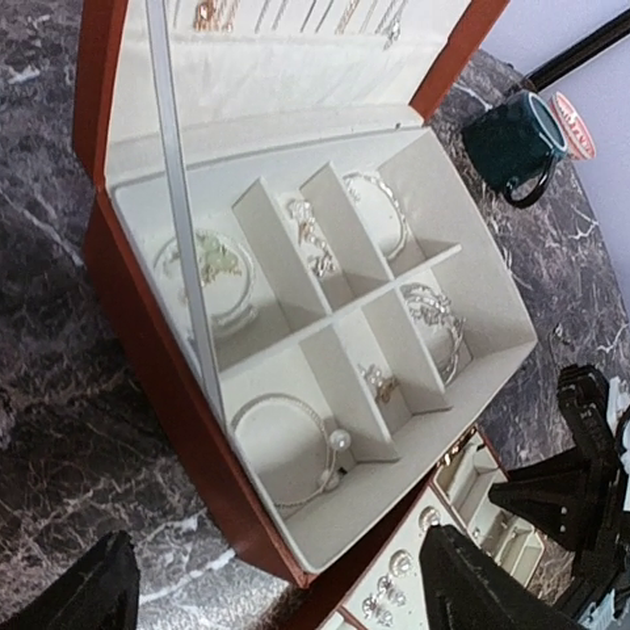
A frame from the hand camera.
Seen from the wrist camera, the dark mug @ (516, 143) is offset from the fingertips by 234mm to the right.
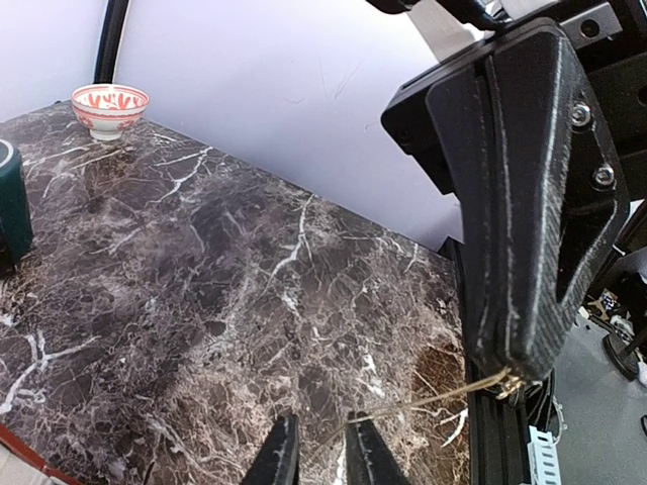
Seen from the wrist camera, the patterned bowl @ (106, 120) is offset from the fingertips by 271mm to the left.
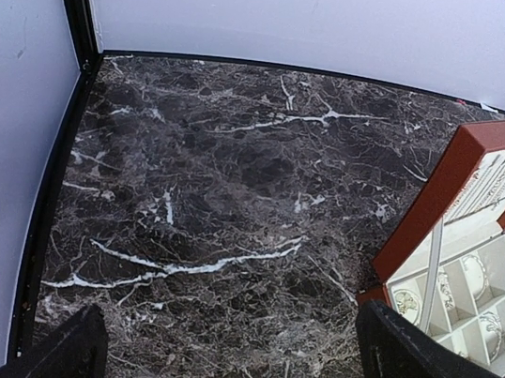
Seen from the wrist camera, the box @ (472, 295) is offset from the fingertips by 296mm to the right.
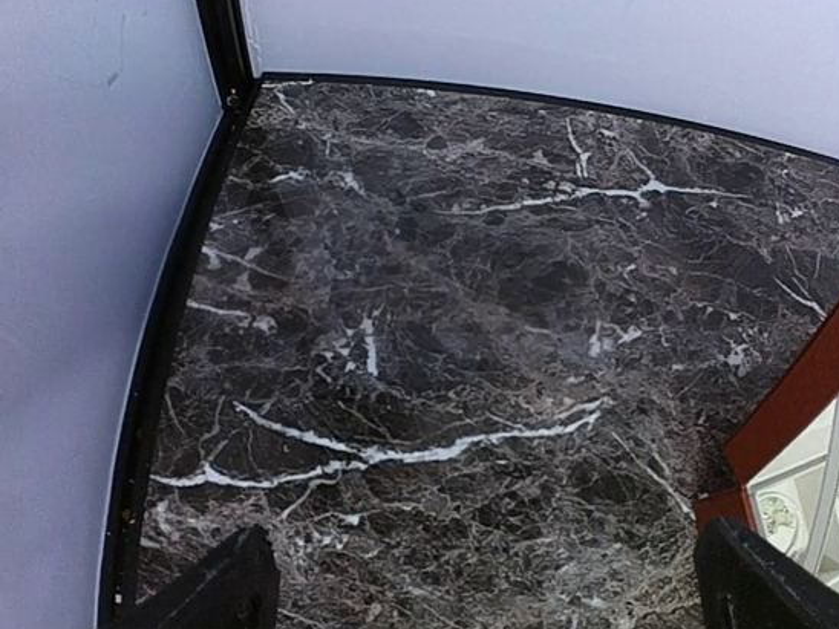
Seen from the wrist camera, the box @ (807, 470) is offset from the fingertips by 193mm to the right.
